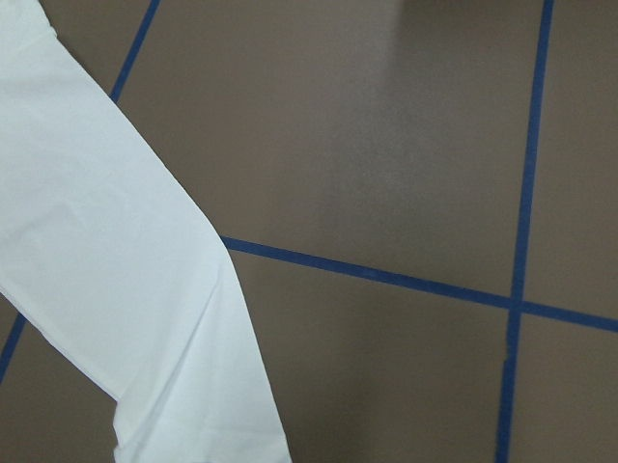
The spot at (415, 155) appears at a camera distance of 15.2 in.
Straight-line distance, the spot at (262, 317) to the spot at (523, 300): 8.0 in.
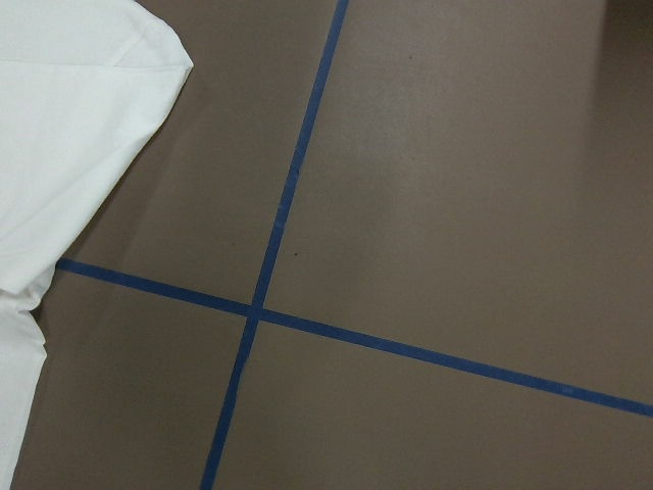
The spot at (190, 366) appears at a camera distance of 15.2 in.
Straight-line distance, the spot at (121, 62) to the spot at (342, 126): 8.0 in.
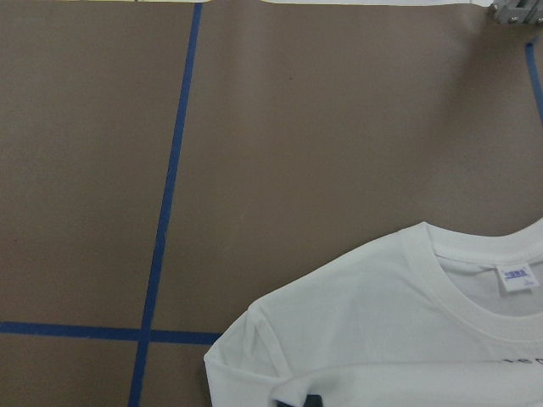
The spot at (216, 253) appears at a camera distance of 14.7 in.
Straight-line distance, the spot at (503, 350) to the spot at (250, 320): 8.5 in.
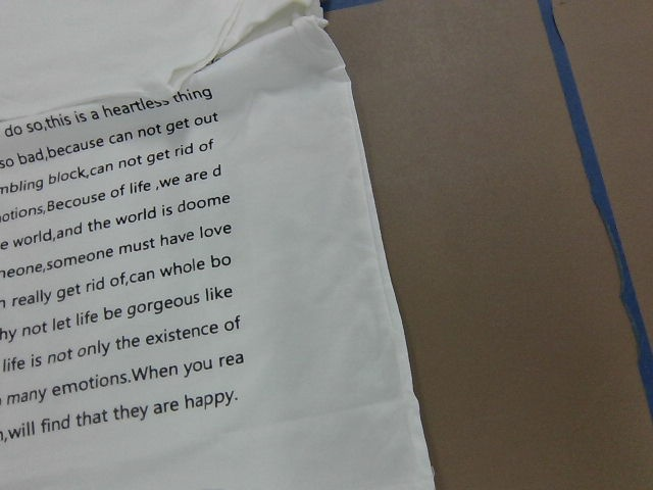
The spot at (455, 93) appears at a camera distance of 13.4 in.
Straight-line distance, the spot at (424, 363) to the spot at (393, 140): 6.1 in.
